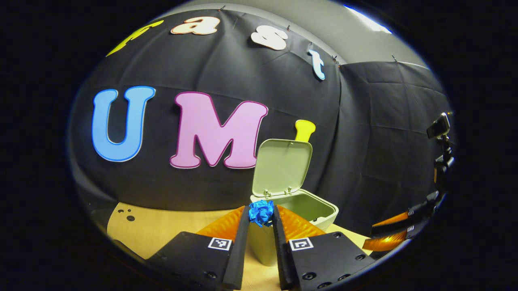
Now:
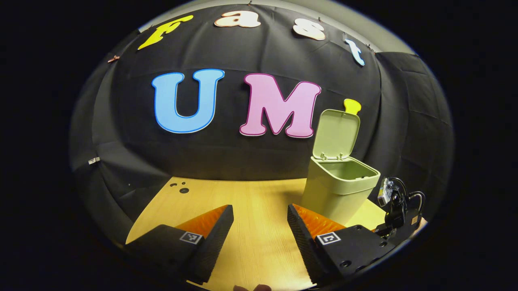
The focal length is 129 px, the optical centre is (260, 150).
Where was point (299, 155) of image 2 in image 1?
[245, 186]
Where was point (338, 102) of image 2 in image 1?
[289, 124]
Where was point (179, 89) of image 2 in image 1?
[111, 110]
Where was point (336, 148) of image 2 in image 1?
[283, 182]
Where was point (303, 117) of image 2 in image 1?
[245, 144]
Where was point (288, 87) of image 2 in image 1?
[227, 108]
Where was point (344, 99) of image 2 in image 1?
[296, 120]
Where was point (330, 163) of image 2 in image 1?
[276, 199]
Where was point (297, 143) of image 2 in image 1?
[240, 173]
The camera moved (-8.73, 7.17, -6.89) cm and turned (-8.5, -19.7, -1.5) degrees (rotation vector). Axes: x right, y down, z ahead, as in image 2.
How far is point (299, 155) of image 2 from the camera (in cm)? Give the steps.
Match in image 1: (245, 186)
Lens distortion: too large to triangulate
Depth by eye ~ 64.1 cm
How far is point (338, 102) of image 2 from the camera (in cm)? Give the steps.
Match in image 1: (289, 124)
Lens distortion: too large to triangulate
Depth by eye ~ 56.0 cm
